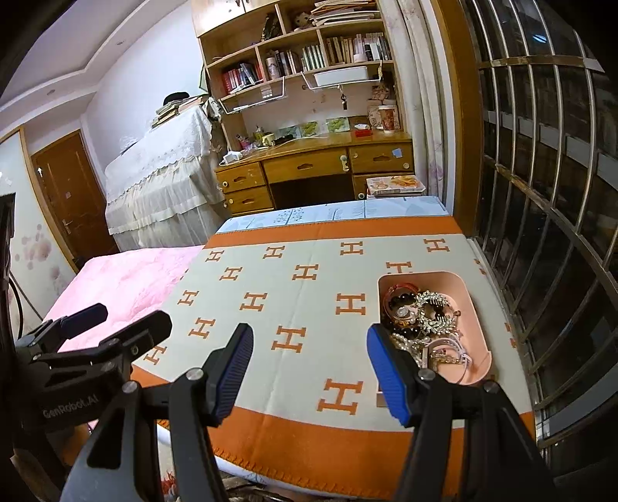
What depth would a depth sensor at the camera report for the orange-bordered blanket located at 309,425, in centimetres?

22.7 cm

What depth would a depth sensor at the camera report for the spot at 454,348, in centimetres?

23.7 cm

What depth would a depth sensor at the camera report for the spot at 318,367, in centimetres?

28.7 cm

What depth would a depth sensor at the camera report for the spot at 162,238, in centimetres?

163.0 cm

What depth would a depth sensor at the camera report for the spot at 252,141, in centimetres?

156.8 cm

What depth would a depth sensor at the camera report for the spot at 385,343, in centimetres?

9.9 cm

